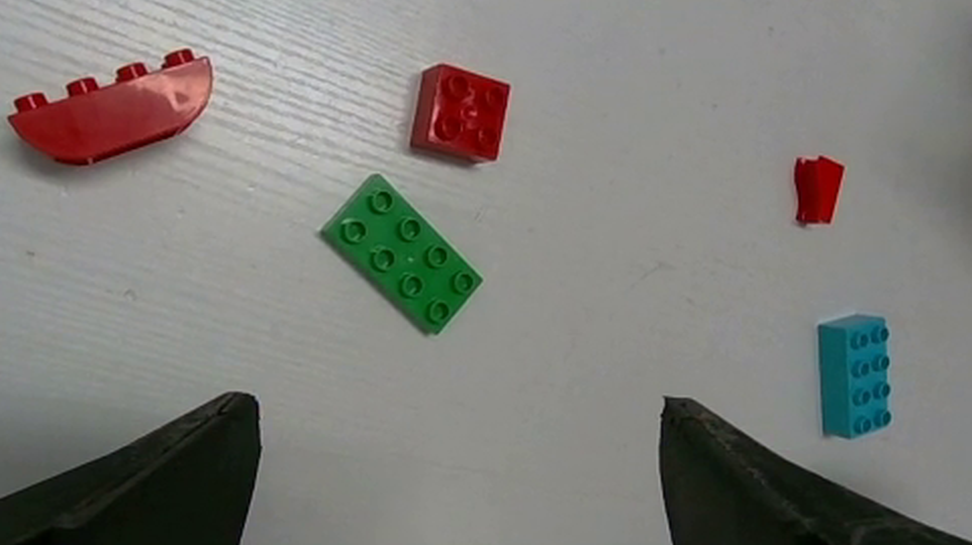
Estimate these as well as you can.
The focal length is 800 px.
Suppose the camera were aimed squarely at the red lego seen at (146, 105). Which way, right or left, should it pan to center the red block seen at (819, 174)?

right

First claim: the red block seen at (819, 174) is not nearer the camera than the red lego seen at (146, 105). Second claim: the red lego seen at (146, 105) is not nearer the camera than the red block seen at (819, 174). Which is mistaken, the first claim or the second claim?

the second claim

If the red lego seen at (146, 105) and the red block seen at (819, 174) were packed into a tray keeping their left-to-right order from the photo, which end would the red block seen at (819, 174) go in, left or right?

right

